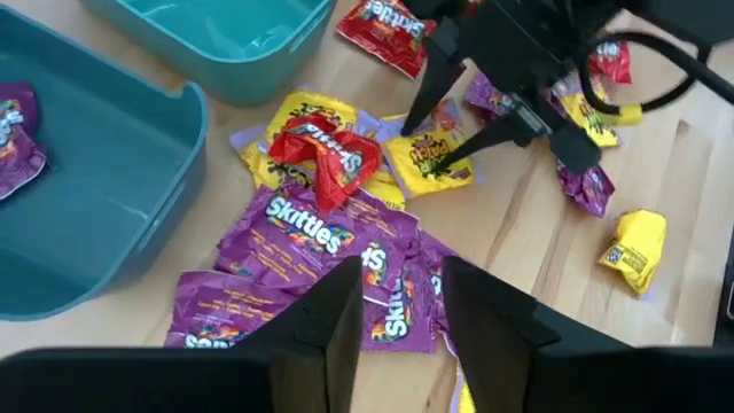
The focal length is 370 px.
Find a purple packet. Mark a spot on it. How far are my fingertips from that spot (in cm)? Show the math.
Where the fingertips would meet: pixel (404, 275), depth ~ 11.0 cm
Purple packet: pixel (590, 187), depth ~ 33.3 cm
Ahead = object depth - fingertip depth = 33.3 - 11.0 = 22.3 cm
Right of the fingertips ~ 18.8 cm
Down from the fingertips ~ -4.0 cm
Distance = sqrt(ahead**2 + right**2 + down**2) = sqrt(22.3**2 + 18.8**2 + (-4.0)**2) = 29.4 cm
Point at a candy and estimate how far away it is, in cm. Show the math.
Location: (633, 254)
Edges: (615, 237), (659, 259)
Size in the image = sqrt((659 - 615)**2 + (259 - 237)**2) = 49 px
Real size ~ 4.4 cm
Depth = focal length * real size / size in the image = 370 * 4.4 / 49 = 33.2 cm
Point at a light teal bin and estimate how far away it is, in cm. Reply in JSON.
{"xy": [241, 44], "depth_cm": 30.0}
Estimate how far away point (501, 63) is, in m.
0.229
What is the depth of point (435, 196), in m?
0.311
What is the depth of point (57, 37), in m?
0.224
